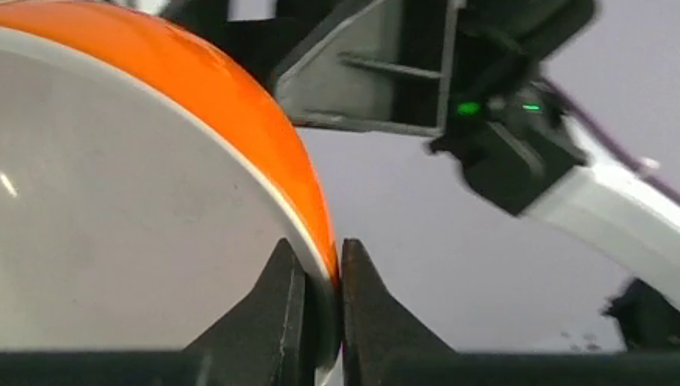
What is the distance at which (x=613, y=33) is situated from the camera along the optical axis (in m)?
0.758

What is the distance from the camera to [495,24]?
33.7 cm

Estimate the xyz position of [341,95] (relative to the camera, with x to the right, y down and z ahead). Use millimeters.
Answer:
(1, -34, 235)

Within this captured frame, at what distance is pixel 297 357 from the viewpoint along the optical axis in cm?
8.1

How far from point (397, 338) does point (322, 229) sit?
41mm

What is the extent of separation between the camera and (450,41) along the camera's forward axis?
262 millimetres

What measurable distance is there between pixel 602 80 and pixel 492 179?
18.62 inches

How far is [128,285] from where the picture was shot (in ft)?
0.552

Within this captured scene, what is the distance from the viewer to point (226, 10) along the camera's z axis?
0.314 metres

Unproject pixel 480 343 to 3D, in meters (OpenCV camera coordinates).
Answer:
(0.200, 0.214, 0.968)

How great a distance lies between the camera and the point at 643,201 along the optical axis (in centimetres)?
41.7

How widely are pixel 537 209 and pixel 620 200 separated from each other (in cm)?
5.3

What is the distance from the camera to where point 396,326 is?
93 millimetres

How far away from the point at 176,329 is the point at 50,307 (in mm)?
32

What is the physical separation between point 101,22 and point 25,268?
77 millimetres

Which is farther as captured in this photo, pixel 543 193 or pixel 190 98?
pixel 543 193

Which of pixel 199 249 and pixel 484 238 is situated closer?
pixel 199 249

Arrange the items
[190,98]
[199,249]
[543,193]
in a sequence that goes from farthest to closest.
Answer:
[543,193]
[199,249]
[190,98]

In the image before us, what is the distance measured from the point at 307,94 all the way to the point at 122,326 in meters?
0.094

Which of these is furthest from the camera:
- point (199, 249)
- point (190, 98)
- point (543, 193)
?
point (543, 193)

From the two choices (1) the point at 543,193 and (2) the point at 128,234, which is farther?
(1) the point at 543,193

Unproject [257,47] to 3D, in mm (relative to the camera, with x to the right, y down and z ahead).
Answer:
(-38, -67, 307)

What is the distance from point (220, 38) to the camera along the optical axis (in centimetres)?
30.9
